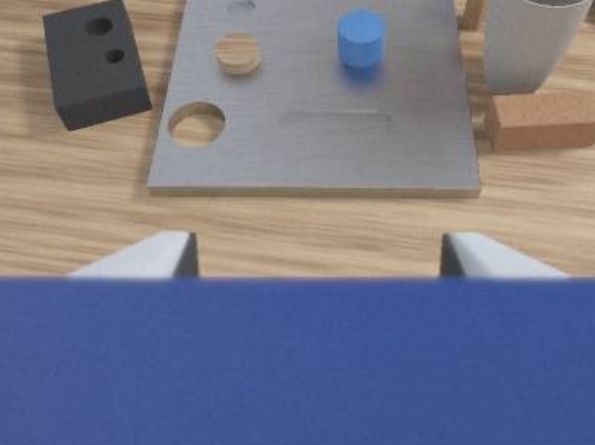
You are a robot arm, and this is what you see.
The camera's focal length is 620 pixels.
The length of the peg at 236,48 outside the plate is 0.01 m.
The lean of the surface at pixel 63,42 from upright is 90 deg.
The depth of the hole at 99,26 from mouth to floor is 0.01 m.
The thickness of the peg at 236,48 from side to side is 0.03 m.
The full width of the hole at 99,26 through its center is 0.02 m.
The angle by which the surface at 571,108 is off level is 0 deg.
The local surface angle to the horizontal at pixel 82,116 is 90 deg.
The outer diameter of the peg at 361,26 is 0.03 m.
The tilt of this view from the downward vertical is 30 deg.
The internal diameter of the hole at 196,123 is 0.04 m.
